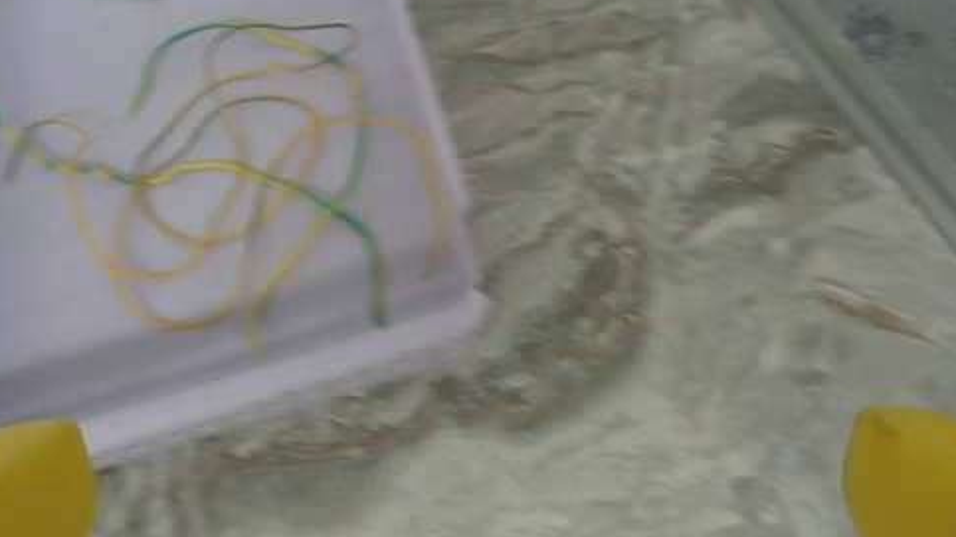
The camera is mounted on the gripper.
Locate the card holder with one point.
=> This photo doesn't show any card holder.
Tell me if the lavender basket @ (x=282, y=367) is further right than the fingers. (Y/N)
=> N
